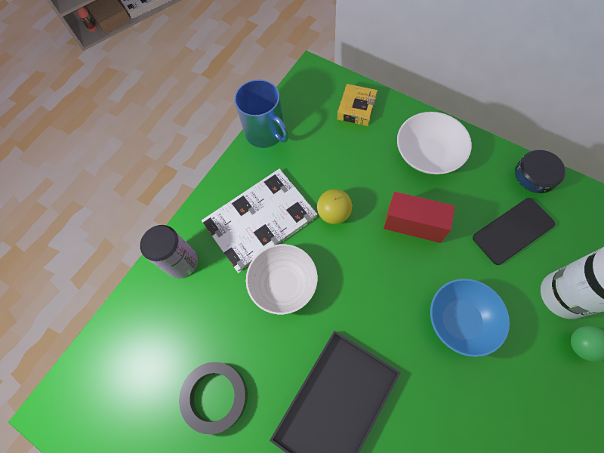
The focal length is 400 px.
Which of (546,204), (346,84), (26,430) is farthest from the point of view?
(346,84)

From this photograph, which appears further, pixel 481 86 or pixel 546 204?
pixel 481 86

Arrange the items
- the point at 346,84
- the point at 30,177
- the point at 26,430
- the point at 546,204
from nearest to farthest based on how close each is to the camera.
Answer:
the point at 26,430, the point at 546,204, the point at 346,84, the point at 30,177

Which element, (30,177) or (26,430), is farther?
(30,177)

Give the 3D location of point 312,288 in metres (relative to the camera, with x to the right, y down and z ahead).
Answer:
(0.019, 0.114, 0.730)

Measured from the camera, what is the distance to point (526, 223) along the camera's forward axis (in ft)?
2.544

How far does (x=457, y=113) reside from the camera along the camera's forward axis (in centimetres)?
109.8

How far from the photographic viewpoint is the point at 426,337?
2.344 feet

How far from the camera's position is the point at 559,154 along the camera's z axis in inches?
40.11

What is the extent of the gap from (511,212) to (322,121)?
43.5 centimetres

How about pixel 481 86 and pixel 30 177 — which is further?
pixel 30 177

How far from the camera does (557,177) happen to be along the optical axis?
779 millimetres

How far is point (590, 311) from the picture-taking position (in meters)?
0.648

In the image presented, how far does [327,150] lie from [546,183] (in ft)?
1.430

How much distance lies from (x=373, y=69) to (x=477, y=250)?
630mm

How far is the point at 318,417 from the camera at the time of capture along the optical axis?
26.51 inches

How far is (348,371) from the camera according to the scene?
0.697 meters

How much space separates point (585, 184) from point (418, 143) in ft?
1.113

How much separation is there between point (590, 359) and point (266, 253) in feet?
1.876

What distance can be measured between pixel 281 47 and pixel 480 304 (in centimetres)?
151.1

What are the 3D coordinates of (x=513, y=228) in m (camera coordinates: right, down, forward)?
(0.409, 0.004, 0.773)

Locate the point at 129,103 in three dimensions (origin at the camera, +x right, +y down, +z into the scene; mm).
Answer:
(-750, -534, 1742)

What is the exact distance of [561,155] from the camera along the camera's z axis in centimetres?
101.8
